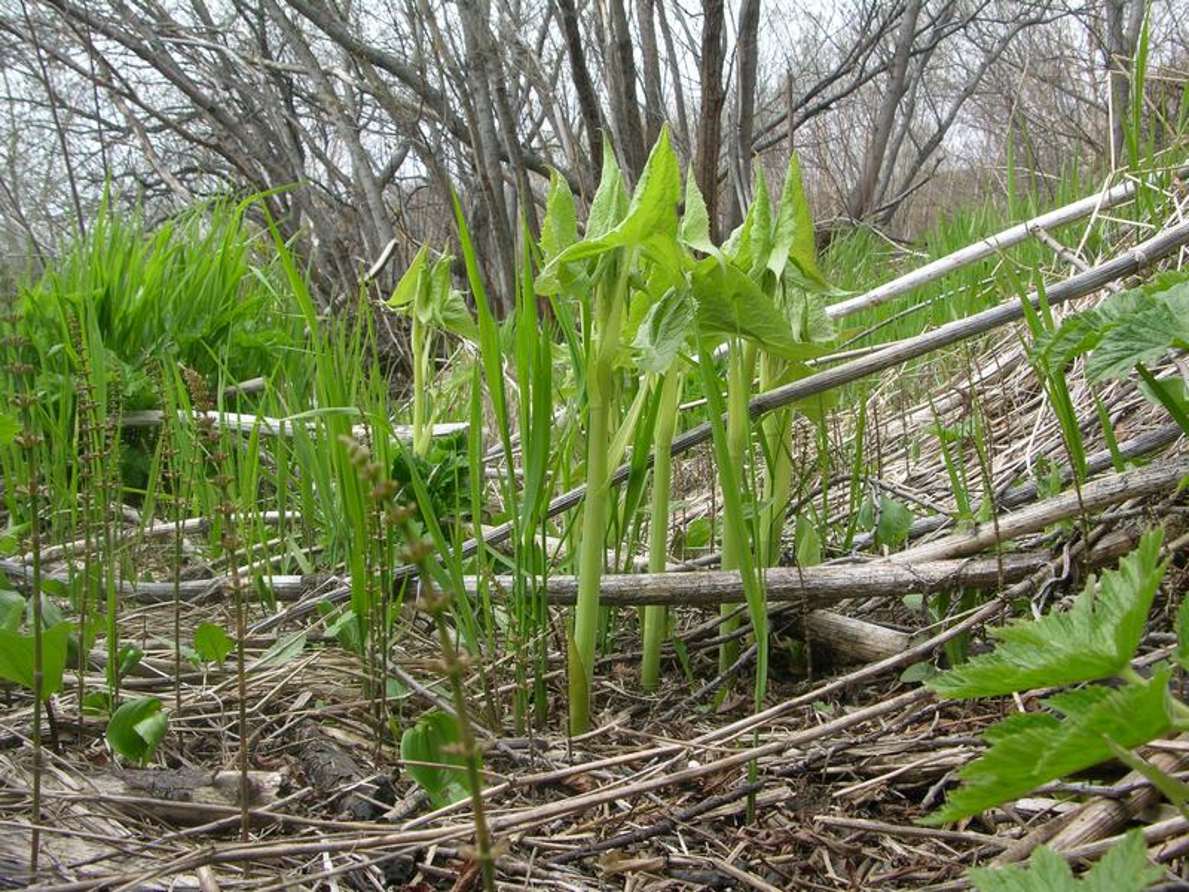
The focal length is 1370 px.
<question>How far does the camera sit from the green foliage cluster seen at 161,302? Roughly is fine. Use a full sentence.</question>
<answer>The distance from the camera to the green foliage cluster seen at 161,302 comes out to 2047 mm.</answer>
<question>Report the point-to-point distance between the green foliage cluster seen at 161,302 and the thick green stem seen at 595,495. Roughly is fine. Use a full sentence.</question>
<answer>The 3D distance between the green foliage cluster seen at 161,302 and the thick green stem seen at 595,495 comes to 1220 mm.</answer>
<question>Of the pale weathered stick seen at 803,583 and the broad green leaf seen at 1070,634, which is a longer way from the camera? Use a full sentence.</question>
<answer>Between the pale weathered stick seen at 803,583 and the broad green leaf seen at 1070,634, the object deeper in the scene is the pale weathered stick.</answer>
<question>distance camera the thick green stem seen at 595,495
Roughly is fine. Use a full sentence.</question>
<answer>The distance from the camera to the thick green stem seen at 595,495 is 1044 mm.</answer>
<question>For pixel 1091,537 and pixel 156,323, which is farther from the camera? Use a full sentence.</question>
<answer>Ranking pixel 1091,537 and pixel 156,323 by depth, the farther comes out as pixel 156,323.</answer>
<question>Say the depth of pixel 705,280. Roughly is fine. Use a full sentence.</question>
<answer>The camera is separated from pixel 705,280 by 991 mm.</answer>
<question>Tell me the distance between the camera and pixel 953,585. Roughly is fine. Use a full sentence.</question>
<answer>Pixel 953,585 appears at a camera distance of 1114 mm.</answer>
